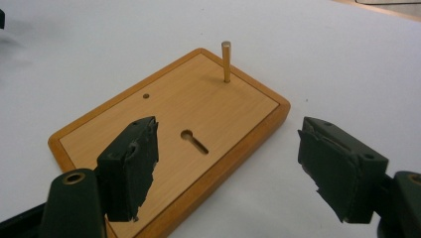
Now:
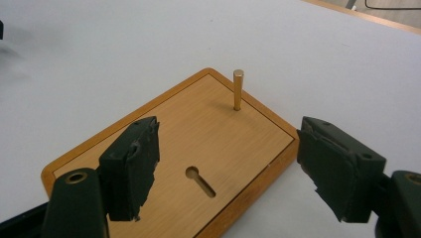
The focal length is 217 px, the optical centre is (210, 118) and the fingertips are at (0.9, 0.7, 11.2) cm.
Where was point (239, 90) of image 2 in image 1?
[227, 64]
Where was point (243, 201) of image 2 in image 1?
[234, 156]
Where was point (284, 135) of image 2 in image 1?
[270, 101]
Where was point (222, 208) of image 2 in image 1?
[215, 163]
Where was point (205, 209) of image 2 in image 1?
[198, 164]
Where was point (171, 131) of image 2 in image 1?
[167, 101]
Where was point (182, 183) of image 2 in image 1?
[177, 144]
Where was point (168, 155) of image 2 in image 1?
[164, 121]
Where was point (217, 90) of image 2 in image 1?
[209, 66]
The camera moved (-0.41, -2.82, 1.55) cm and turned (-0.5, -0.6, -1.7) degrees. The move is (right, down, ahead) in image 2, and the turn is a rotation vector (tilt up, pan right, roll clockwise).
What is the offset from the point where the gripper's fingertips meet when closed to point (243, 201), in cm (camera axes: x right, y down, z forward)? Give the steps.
Same point in image 1: (234, 156)
Lens distortion: small
Without the rotation = (234, 156) rotated by (0.5, 0.6, 1.7) degrees = (235, 155)
Disparity in y = 155 − 201 = -46 px
Pixels from centre = 155 − 118 = 37 px
Depth = (focal length × move down − pixels from centre × move ahead) / disparity = (217 × (-2.82) − 37 × 1.55) / (-46) = (-611.94 − 57.35) / (-46) = -669.29 / (-46) = 14.5 cm
Right of the camera = (x − centre x) × depth / focal length = (243 − 210) × 14.5 / 217 = 2.2 cm
Down from the camera = (y − centre y) × depth / focal length = (201 − 118) × 14.5 / 217 = 5.5 cm
Offset = (right, down, depth) − fingertips = (2.2, 5.5, 14.5) − (0.9, 0.7, 11.2) = (1.3, 4.8, 3.3) cm
Between the fingers? no
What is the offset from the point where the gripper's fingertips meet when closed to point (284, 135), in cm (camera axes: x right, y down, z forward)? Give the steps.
Same point in image 1: (270, 101)
Lens distortion: small
Without the rotation = (270, 101) rotated by (0.5, 0.6, 1.7) degrees = (273, 101)
Disparity in y = 101 − 135 = -34 px
Pixels from centre = 101 − 118 = -17 px
Depth = (focal length × move down − pixels from centre × move ahead) / disparity = (217 × (-2.82) − (-17) × 1.55) / (-34) = (-611.94 − (-26.35)) / (-34) = -585.59 / (-34) = 17.2 cm
Right of the camera = (x − centre x) × depth / focal length = (284 − 210) × 17.2 / 217 = 5.9 cm
Down from the camera = (y − centre y) × depth / focal length = (135 − 118) × 17.2 / 217 = 1.3 cm
Offset = (right, down, depth) − fingertips = (5.9, 1.3, 17.2) − (0.9, 0.7, 11.2) = (5.0, 0.6, 6.0) cm
Between the fingers? no
